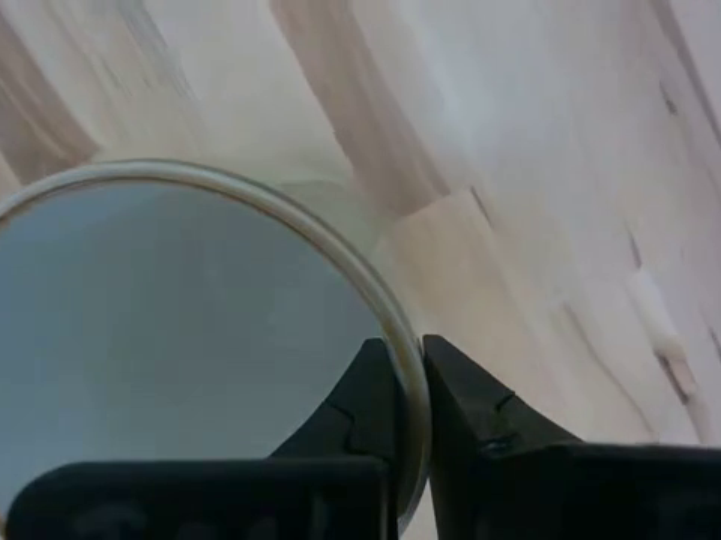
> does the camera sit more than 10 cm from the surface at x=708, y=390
Yes
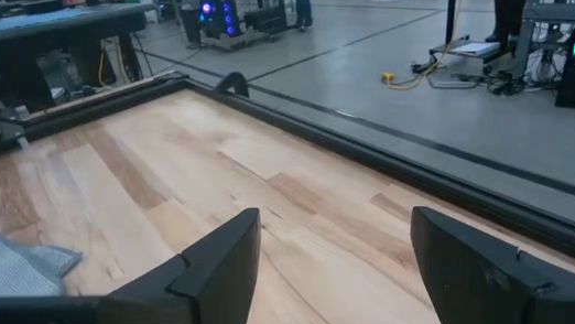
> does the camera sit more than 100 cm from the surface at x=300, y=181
No
